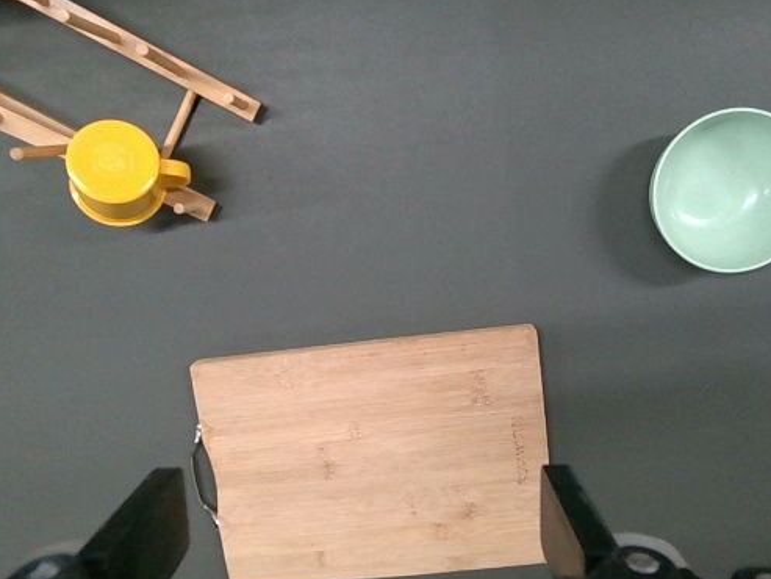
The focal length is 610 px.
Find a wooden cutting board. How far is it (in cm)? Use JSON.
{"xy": [387, 457], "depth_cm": 58.3}
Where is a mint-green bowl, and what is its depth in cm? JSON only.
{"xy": [734, 190], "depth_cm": 53.7}
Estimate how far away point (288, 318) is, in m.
0.580
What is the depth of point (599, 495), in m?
0.593
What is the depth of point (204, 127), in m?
0.558
